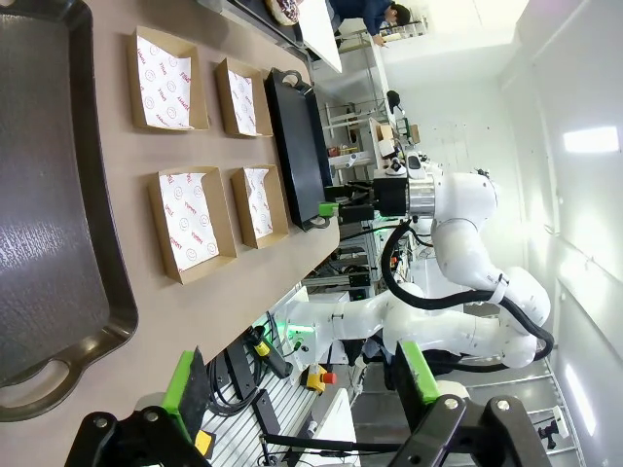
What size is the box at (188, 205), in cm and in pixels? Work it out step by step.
True size ≈ 15.5 cm
Endpoints: (181, 167), (203, 275)
Apparent size = √((203 - 181)² + (275 - 167)²) = 110 px
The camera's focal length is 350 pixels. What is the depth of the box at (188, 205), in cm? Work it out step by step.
Distance = focal length · true size / apparent size = 350 · 15.5 / 110 = 49.3 cm
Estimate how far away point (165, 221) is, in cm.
40.9
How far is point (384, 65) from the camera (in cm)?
386.1
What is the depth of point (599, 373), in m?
2.20
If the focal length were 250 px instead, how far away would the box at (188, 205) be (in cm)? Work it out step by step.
Distance = focal length · true size / apparent size = 250 · 15.5 / 110 = 35.2 cm
